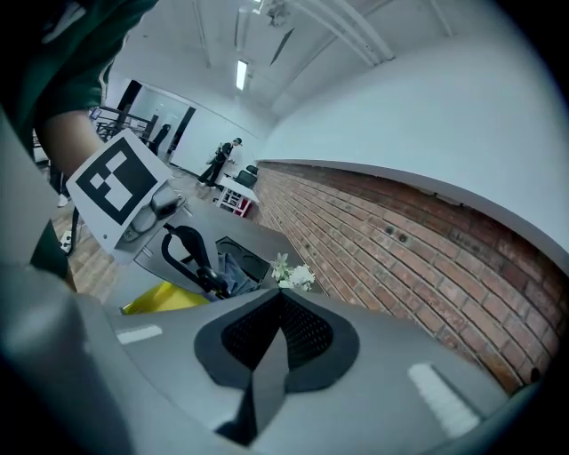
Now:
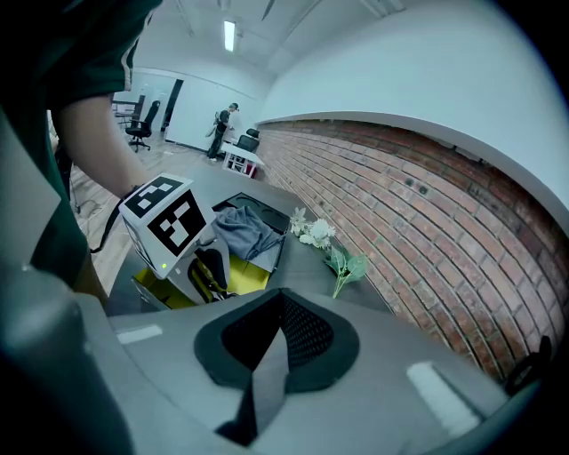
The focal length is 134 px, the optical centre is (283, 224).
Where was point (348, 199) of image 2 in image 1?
[332, 245]
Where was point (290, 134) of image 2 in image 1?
[285, 176]
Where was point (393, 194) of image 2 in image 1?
[374, 242]
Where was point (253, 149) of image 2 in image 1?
[251, 185]
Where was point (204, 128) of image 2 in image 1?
[206, 156]
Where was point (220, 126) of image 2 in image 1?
[221, 156]
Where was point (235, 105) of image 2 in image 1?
[238, 140]
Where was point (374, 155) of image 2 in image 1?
[358, 203]
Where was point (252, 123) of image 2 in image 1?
[252, 160]
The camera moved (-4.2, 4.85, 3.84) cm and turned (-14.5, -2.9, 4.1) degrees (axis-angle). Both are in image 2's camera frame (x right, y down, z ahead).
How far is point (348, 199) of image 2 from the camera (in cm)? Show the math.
Match in image 1: (332, 245)
Lens distortion: small
Corrected for the turn = (332, 245) rotated by (14.5, 2.9, -4.1) degrees = (340, 207)
Shift in x = 340 − 348 = -8 px, too small to triangulate
Estimated depth ≈ 70.7 cm
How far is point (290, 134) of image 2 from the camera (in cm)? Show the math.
Match in image 1: (285, 176)
Lens distortion: too large to triangulate
Estimated depth ≈ 149.1 cm
